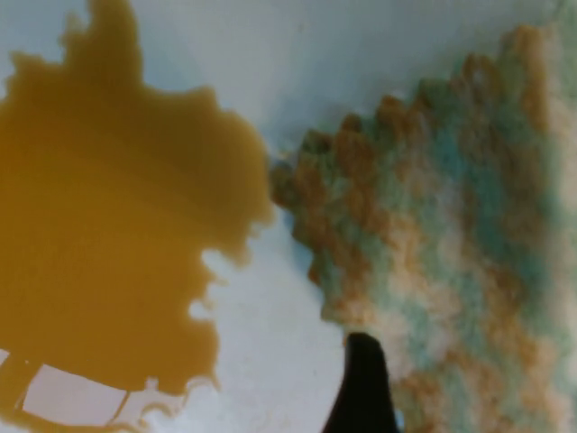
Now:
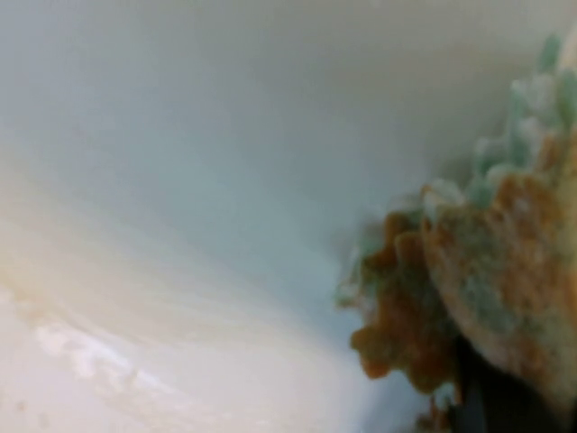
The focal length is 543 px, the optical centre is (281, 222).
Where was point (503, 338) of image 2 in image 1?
moved
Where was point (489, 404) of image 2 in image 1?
on the gripper
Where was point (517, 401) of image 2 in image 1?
on the gripper
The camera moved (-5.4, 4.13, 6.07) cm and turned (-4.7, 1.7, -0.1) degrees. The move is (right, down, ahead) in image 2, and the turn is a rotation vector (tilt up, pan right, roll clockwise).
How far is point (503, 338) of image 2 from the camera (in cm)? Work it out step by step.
In image 1: it moved, so can't triangulate
Depth: about 9.6 cm
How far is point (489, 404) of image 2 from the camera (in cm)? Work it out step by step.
In image 1: it moves with the camera, so can't triangulate
Depth: about 8.7 cm
